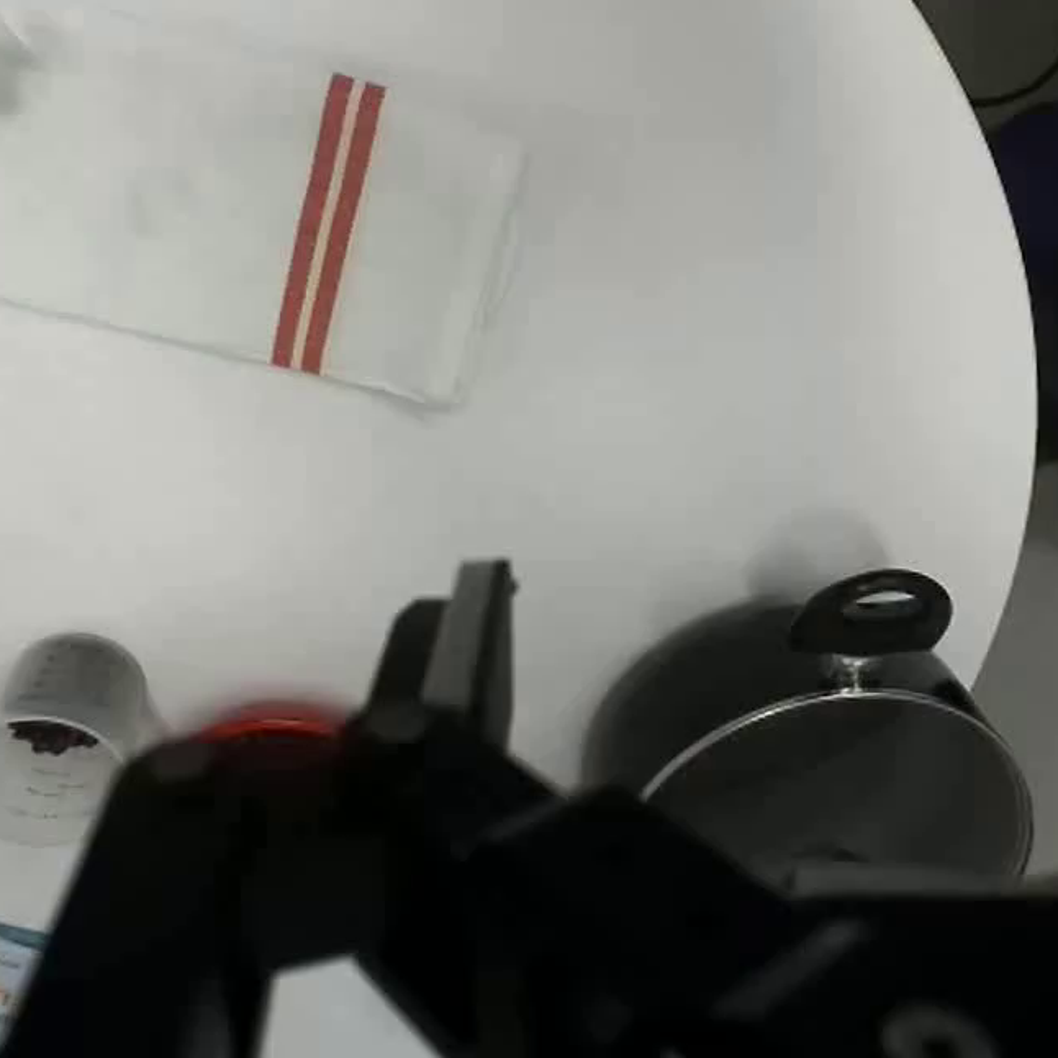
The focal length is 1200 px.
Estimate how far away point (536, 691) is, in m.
0.70
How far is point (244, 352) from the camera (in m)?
0.58
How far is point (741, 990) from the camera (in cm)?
7.6
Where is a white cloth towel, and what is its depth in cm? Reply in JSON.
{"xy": [43, 154], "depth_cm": 53.4}
